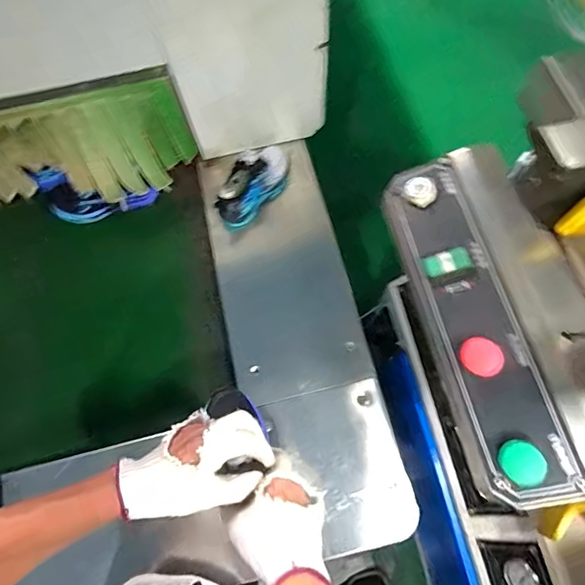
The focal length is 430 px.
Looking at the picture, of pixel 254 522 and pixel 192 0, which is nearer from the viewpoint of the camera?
pixel 254 522

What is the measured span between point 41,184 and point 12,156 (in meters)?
0.089

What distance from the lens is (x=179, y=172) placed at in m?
0.902

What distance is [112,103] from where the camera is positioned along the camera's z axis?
73.1 centimetres

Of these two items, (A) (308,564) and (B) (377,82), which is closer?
(A) (308,564)

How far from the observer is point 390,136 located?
220.7cm

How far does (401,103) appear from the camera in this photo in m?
2.143

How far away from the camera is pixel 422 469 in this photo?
108.4 centimetres

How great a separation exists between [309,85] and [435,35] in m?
1.633

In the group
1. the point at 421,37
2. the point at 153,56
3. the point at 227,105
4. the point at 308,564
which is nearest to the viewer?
the point at 308,564

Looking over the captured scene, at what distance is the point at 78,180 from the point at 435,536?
1.158 metres

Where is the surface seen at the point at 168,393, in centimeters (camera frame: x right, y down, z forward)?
(-24.1, 19.3, 86.2)

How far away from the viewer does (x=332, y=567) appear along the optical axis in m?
1.273

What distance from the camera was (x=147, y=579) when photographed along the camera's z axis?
58.8cm

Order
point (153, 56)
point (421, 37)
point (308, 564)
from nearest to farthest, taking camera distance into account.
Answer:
point (308, 564) → point (153, 56) → point (421, 37)

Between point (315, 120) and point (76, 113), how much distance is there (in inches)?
17.40

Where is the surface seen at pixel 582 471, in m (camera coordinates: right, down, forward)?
(0.293, 0.177, 0.452)

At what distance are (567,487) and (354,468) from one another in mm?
327

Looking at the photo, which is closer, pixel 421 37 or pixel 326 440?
pixel 326 440

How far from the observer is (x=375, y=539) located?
683 mm

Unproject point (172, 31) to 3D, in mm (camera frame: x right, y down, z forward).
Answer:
(-183, -398, 626)

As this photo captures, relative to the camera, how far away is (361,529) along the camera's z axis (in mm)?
689

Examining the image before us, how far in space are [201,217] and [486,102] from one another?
1.689m
